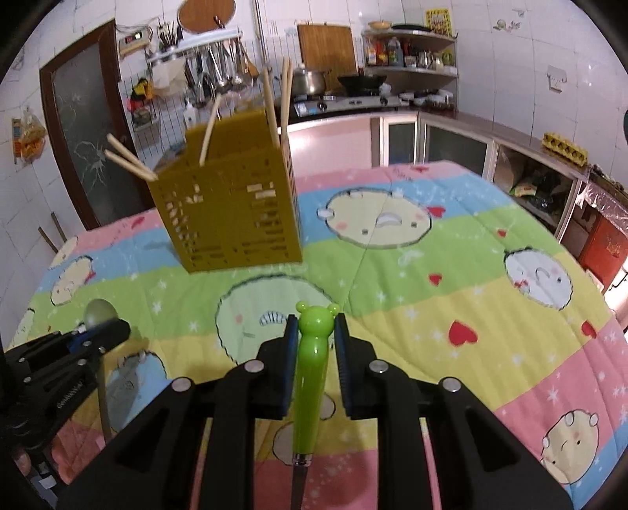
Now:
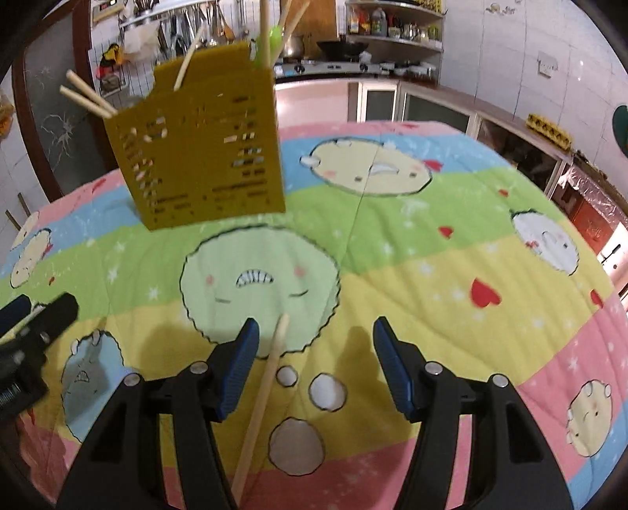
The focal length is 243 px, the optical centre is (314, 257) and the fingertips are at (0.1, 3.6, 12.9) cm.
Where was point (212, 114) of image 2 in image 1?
[238, 184]
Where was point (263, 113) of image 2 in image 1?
[279, 184]
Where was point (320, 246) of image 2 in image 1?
[326, 294]
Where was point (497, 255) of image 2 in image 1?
[482, 298]
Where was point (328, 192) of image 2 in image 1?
[338, 245]
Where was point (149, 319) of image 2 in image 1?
[190, 346]
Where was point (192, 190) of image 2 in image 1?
[224, 243]
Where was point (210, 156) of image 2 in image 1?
[238, 217]
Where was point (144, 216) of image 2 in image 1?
[183, 260]
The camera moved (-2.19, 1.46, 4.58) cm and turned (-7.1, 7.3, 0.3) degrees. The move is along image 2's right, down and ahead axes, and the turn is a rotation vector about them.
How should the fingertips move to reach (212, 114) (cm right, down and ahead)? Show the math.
Same point in image 1: (238, 184)
Lens distortion: too large to triangulate
Estimated depth: about 14.7 cm
Right of the camera: about -7.7 cm
Down from the camera: about -10.8 cm
From the fingertips = (right, down, depth) - fingertips = (-7.7, -10.8, 14.7) - (0.1, 3.6, 12.9) = (-7.8, -14.4, 1.8) cm
Between the fingers? no
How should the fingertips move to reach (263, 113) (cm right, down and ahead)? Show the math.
Same point in image 1: (279, 184)
Lens distortion: too large to triangulate
Estimated depth: about 15.5 cm
Right of the camera: about -3.8 cm
Down from the camera: about -10.8 cm
From the fingertips = (right, down, depth) - fingertips = (-3.8, -10.8, 15.5) - (0.1, 3.6, 12.9) = (-3.9, -14.4, 2.6) cm
Between the fingers? no
